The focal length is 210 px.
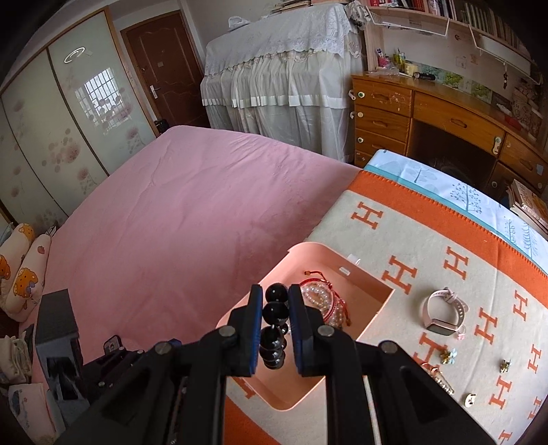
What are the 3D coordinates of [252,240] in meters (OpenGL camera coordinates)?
(-0.055, -0.010, -0.515)

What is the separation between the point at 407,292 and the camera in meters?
0.231

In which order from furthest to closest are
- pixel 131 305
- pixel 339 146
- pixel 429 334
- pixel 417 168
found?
pixel 339 146
pixel 131 305
pixel 417 168
pixel 429 334

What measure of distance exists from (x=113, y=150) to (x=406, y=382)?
2.549m

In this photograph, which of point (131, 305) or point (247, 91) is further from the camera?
point (247, 91)

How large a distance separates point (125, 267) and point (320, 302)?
2.083ft

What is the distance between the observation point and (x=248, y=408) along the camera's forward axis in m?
0.186

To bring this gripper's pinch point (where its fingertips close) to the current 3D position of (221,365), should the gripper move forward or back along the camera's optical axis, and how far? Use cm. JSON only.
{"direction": "back", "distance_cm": 7.0}

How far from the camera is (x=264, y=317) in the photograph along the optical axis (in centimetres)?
11.6

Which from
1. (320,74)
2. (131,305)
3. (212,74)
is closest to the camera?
(131,305)

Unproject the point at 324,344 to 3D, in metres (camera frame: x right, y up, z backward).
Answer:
(0.019, -0.041, -0.071)

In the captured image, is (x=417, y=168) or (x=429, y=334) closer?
(x=429, y=334)

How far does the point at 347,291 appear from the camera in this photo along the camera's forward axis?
0.253 meters

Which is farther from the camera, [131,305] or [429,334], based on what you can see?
[131,305]

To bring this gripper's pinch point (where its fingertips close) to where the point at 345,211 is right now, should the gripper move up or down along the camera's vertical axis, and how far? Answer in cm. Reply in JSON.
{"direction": "up", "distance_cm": 7.8}

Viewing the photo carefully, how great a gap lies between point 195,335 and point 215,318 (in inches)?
2.39

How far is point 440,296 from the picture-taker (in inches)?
8.30

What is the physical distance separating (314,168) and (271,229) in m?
0.261

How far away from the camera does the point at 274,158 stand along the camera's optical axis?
2.354ft

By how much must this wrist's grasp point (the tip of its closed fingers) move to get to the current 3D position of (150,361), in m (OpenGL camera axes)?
(-0.045, -0.008, 0.075)

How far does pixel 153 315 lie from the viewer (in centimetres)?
43.6

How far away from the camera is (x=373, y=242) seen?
11.46 inches

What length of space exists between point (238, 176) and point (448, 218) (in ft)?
2.073

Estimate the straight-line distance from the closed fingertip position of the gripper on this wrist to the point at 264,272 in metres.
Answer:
0.327

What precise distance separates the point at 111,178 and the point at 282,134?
1323 millimetres

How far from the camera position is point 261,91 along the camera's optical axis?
1180 mm

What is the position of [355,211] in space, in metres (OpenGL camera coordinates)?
(0.135, 0.041, -0.333)
